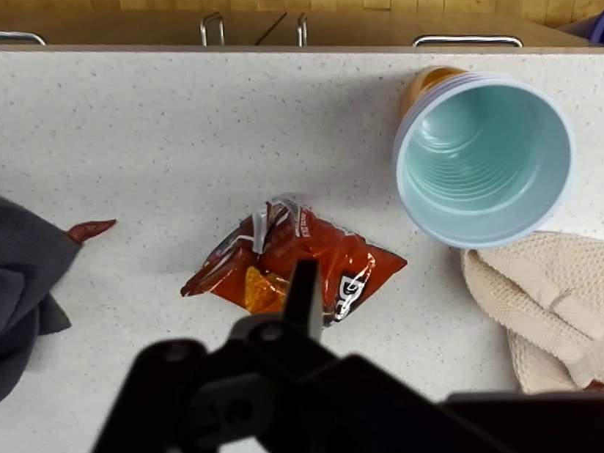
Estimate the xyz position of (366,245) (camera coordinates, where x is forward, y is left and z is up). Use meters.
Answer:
(0.416, -0.050, -0.015)

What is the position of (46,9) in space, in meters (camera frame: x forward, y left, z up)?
(1.205, 0.535, 0.461)

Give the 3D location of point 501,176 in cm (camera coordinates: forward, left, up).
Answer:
(32.4, -12.4, 3.1)

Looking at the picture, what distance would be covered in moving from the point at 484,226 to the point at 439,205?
0.096 feet

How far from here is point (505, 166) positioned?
322 millimetres

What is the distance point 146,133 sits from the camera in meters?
0.415

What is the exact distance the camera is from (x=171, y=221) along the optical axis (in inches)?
17.54

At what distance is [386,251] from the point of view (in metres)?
0.428

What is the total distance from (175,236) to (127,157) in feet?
0.238

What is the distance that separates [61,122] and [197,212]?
0.378 ft

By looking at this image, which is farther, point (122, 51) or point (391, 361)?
point (391, 361)

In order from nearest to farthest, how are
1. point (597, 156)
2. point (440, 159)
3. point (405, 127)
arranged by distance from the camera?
point (405, 127), point (440, 159), point (597, 156)

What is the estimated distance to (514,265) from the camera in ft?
1.320

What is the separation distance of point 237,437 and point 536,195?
0.762ft

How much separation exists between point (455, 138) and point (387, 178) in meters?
0.066

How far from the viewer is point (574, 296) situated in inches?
16.14

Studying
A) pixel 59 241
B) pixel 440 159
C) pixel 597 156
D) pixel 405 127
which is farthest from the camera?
pixel 59 241

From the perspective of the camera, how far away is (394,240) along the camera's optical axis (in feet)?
1.444

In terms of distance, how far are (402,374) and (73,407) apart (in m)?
0.315

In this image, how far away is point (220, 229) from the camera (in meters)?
0.446

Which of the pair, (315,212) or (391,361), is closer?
(315,212)

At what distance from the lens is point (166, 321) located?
0.491 meters
